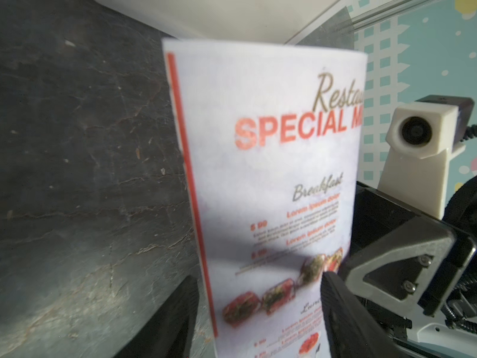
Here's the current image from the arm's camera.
what in-plane offset gets the end effector aligned with the menu at pixel (271, 186) in the wrist cam view
I need it in cm. Reply in plain English.

Centering the claw on the menu at pixel (271, 186) means moving it 0.5 centimeters to the right and 5.1 centimeters up.

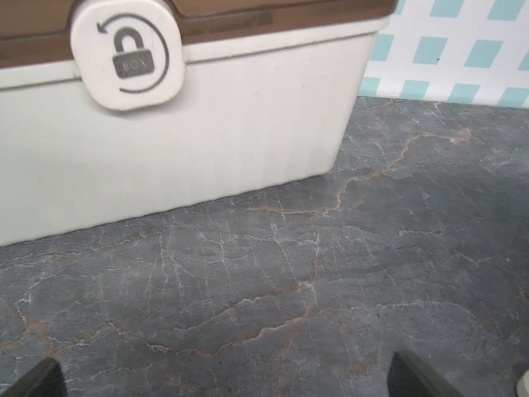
what in-plane offset gets the end effector aligned with the brown-lidded white toolbox at pixel (107, 153) in the wrist cam view
I need it in cm. Reply in plain English.

Centering the claw on the brown-lidded white toolbox at pixel (107, 153) means moving it 7.4 centimeters to the left and 1.7 centimeters up.

